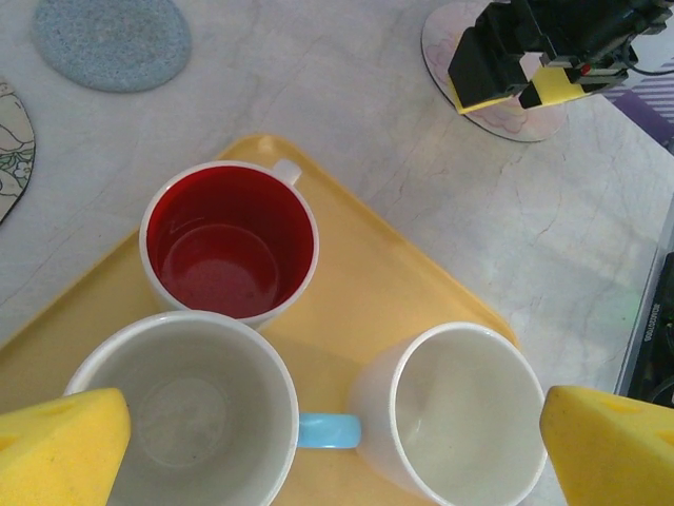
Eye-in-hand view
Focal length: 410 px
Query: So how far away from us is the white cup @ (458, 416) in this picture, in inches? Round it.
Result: 10 in or so.
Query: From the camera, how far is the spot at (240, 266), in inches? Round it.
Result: Estimated at 11 in.
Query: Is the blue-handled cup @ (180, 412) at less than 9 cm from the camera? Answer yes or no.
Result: no
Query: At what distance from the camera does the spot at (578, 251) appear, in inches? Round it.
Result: Approximately 15 in.
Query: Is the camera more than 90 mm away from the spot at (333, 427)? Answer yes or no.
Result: yes
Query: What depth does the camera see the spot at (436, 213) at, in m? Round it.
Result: I'd say 0.35 m.
